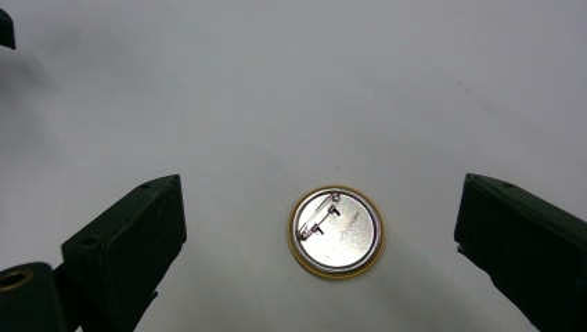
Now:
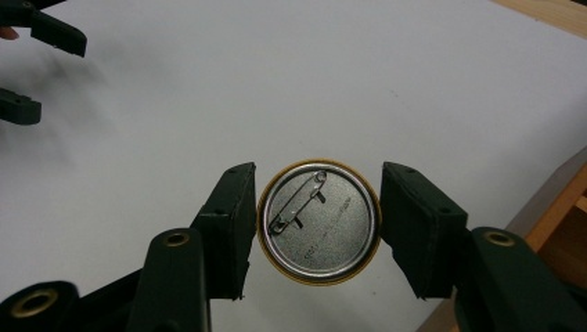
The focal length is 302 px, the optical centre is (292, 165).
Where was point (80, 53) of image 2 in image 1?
[10, 44]
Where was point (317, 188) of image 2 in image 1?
moved
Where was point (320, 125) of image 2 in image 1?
[364, 137]
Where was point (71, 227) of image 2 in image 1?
out of view
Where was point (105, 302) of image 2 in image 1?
on the gripper
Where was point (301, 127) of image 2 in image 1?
[336, 142]
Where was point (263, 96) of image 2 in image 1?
[276, 95]
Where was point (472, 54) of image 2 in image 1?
[568, 22]
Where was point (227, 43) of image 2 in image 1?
[220, 23]
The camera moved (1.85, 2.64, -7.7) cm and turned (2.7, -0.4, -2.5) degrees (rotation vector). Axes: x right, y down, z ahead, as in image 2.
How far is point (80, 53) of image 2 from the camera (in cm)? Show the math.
Match in image 1: (10, 44)
Lens distortion: small
Without the rotation = (10, 44) rotated by (-2.7, 0.4, 2.5) degrees = (24, 49)
Disparity in x = 24 - 80 = -56 px
Pixels from centre = 24 - 292 = -268 px
Depth = (focal length * move right - pixels from centre * move ahead) / disparity = (302 * 1.85 - (-268) * (-7.7)) / (-56) = (558.7 - 2063.6) / (-56) = -1504.9 / (-56) = 26.9 cm
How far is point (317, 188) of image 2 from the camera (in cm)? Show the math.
Match in image 1: it moved, so can't triangulate
Estimated depth: about 9.1 cm
